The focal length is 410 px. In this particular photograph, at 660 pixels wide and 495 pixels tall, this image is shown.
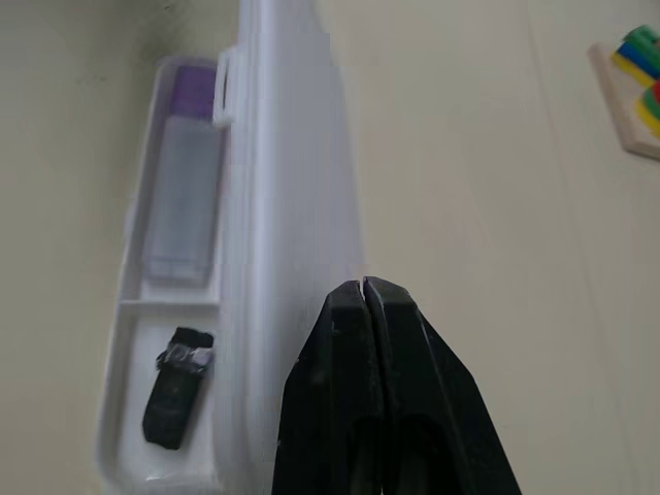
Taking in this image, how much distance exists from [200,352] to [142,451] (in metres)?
0.04

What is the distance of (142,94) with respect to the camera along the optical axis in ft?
0.68

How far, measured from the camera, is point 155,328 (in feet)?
0.53

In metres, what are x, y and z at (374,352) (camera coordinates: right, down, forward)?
(0.008, 0.017, 0.067)

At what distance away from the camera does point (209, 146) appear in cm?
20.1

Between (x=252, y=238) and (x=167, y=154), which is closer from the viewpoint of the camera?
(x=252, y=238)

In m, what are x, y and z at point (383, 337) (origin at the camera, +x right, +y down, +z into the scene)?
(0.009, 0.015, 0.068)

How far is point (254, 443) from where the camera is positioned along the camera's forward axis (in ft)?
0.24

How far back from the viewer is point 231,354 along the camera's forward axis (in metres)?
0.08

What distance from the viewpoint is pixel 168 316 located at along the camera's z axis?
0.16 m

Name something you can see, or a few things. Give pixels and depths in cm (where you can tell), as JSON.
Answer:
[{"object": "lid", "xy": [290, 206]}, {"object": "purple-capped marker", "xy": [187, 197], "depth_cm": 18.7}]

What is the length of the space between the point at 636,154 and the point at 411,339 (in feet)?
1.15

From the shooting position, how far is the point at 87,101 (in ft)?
0.65

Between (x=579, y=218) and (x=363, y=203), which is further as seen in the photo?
(x=579, y=218)

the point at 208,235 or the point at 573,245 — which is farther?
the point at 573,245

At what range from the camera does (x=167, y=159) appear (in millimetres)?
194

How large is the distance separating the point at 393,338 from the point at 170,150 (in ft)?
0.55
